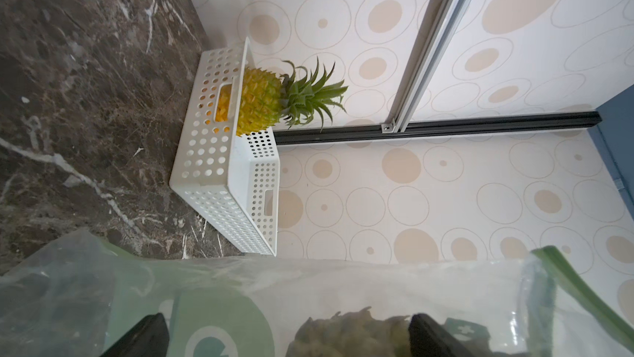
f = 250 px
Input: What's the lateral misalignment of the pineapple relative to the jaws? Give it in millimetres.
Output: 12 millimeters to the left.
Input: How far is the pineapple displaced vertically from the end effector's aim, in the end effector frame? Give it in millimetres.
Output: 29 millimeters up.
